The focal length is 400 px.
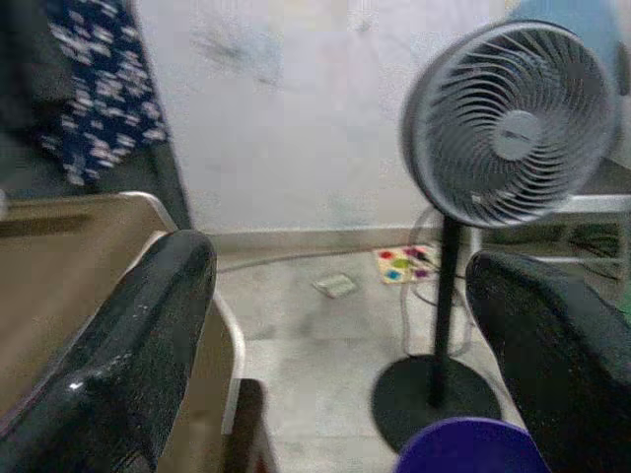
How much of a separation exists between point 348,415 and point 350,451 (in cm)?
8.2

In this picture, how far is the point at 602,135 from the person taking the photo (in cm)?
50.7

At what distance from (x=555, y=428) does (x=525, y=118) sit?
19.90 inches

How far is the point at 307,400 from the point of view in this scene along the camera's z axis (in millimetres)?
951

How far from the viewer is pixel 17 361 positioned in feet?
0.651

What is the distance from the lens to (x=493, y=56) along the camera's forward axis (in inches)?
18.58

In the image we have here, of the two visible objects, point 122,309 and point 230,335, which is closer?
point 122,309

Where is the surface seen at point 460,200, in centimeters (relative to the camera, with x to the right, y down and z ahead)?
(19.1, -5.0, 53.9)

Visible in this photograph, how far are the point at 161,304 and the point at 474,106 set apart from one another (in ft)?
1.660

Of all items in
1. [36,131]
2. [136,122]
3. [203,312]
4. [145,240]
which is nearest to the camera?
[203,312]

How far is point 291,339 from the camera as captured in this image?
1.117 metres

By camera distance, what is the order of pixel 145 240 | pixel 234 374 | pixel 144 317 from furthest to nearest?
pixel 234 374 > pixel 145 240 > pixel 144 317

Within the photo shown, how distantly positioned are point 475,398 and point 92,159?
990 millimetres

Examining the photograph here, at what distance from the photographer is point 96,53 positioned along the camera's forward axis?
916 millimetres

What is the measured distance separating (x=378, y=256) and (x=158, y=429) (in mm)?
1356

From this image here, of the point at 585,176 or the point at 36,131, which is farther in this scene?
the point at 36,131

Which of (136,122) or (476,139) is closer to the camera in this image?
(476,139)

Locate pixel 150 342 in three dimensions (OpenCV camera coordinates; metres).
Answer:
(-0.026, 0.016, 0.063)

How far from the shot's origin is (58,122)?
0.788m

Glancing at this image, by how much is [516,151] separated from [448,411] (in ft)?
2.035

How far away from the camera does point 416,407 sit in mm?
897

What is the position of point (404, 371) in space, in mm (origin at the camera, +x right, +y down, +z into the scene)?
(209, 326, 974)

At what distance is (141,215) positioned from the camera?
332 mm
